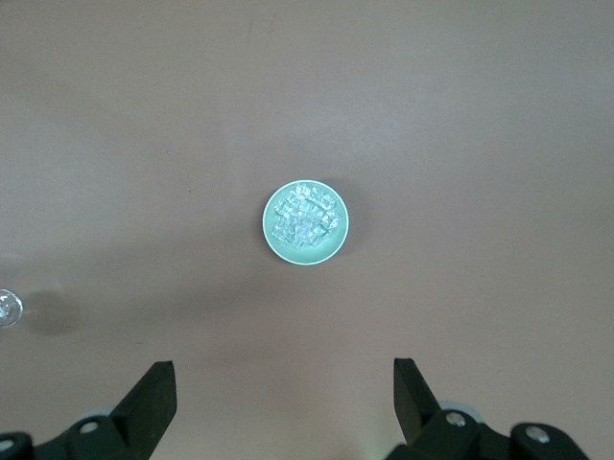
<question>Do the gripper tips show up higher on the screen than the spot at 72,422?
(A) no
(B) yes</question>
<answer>B</answer>
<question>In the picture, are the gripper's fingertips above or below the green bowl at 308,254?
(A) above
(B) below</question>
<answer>B</answer>
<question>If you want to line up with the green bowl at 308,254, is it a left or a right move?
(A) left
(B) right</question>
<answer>B</answer>
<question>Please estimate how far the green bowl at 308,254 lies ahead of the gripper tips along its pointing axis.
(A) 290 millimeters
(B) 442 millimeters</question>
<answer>B</answer>
